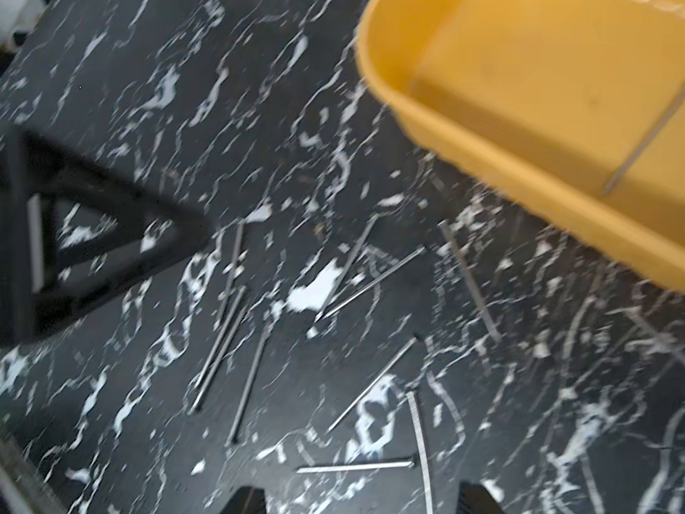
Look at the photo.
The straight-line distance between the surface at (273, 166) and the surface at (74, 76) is 10.8 in.
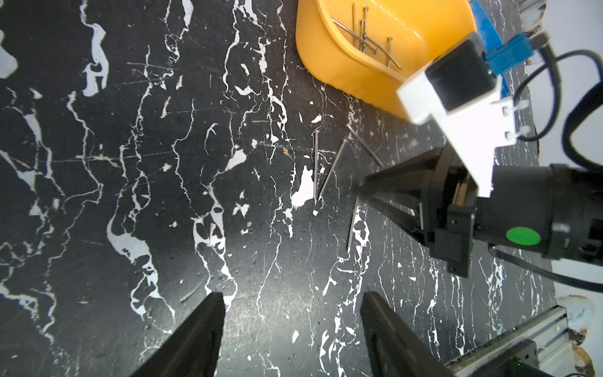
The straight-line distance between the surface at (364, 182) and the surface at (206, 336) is 8.5 in.
